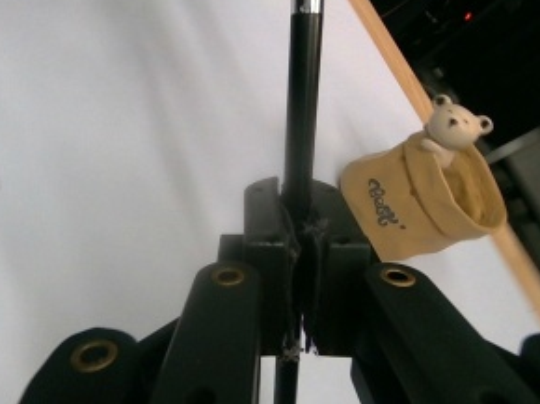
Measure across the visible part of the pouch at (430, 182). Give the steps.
Real span ≈ 7.0 cm
Edges: (407, 141), (463, 241)
Span in pixels = √((463 - 407)² + (241 - 141)²) = 115 px
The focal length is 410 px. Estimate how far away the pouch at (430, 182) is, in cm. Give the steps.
Distance = focal length × real span / span in pixels = 410 × 7.0 / 115 = 25.0 cm
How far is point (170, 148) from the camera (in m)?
0.234
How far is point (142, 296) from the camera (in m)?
0.190
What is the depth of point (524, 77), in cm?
180.8
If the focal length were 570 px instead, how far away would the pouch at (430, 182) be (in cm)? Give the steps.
Distance = focal length × real span / span in pixels = 570 × 7.0 / 115 = 34.7 cm
